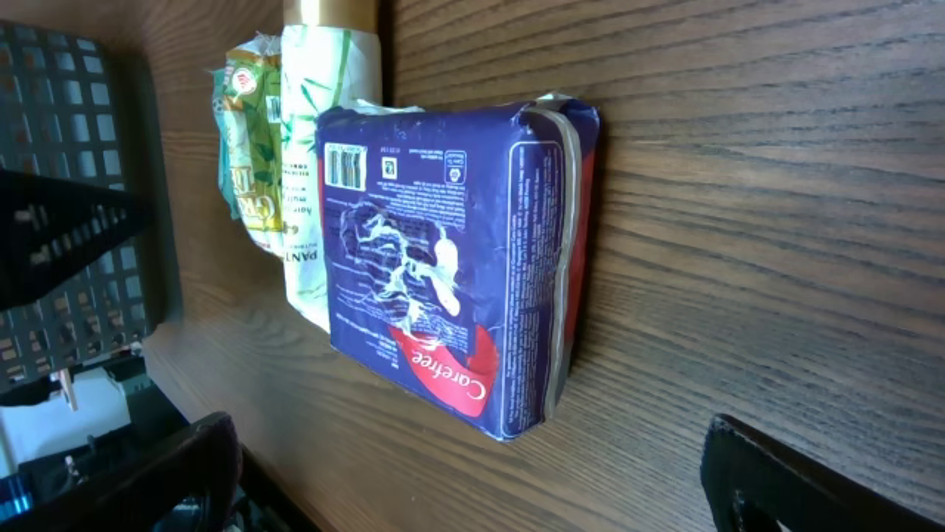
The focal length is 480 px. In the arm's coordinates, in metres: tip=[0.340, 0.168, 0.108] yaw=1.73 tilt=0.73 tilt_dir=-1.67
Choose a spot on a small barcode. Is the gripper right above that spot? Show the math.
Small barcode: pixel (346, 164)
Spot straight below the gripper: (675, 297)
Error right in the image ≈ -0.124 m
Error up in the image ≈ 0.047 m
Image right, in the arm's axes = (cos(yaw), sin(yaw)) = (cos(1.73), sin(1.73)) = (-0.159, 0.987)
Image up, in the arm's axes = (-sin(yaw), cos(yaw)) = (-0.987, -0.159)
Move = error right × image right + error up × image up = -0.124 × (-0.159, 0.987) + 0.047 × (-0.987, -0.159) = (-0.027, -0.130) m
New position = tip + move = (0.340, 0.168) + (-0.027, -0.130) = (0.313, 0.038) m
Length of the move = √((-0.027)² + (-0.130)²) = 0.133 m
Lined up (within 0.02 m)? 0.133 ≥ 0.02, so no
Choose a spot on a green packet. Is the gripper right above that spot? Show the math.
Green packet: pixel (251, 127)
Spot straight below the gripper: (675, 297)
Error right in the image ≈ -0.240 m
Error up in the image ≈ 0.064 m
Image right, in the arm's axes = (cos(yaw), sin(yaw)) = (cos(1.73), sin(1.73)) = (-0.159, 0.987)
Image up, in the arm's axes = (-sin(yaw), cos(yaw)) = (-0.987, -0.159)
Move = error right × image right + error up × image up = -0.240 × (-0.159, 0.987) + 0.064 × (-0.987, -0.159) = (-0.025, -0.247) m
New position = tip + move = (0.340, 0.168) + (-0.025, -0.247) = (0.315, -0.079) m
Length of the move = √((-0.025)² + (-0.247)²) = 0.248 m
Lined up (within 0.02 m)? 0.248 ≥ 0.02, so no
